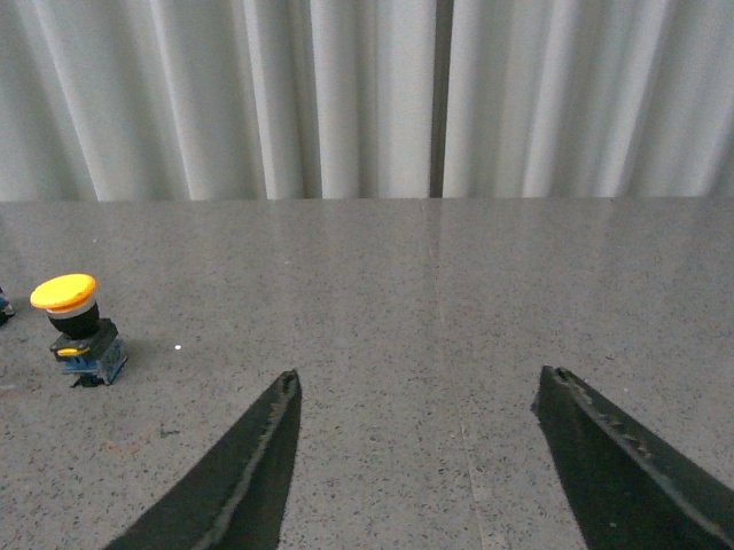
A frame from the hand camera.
the yellow cap left-right relation to gripper: Left
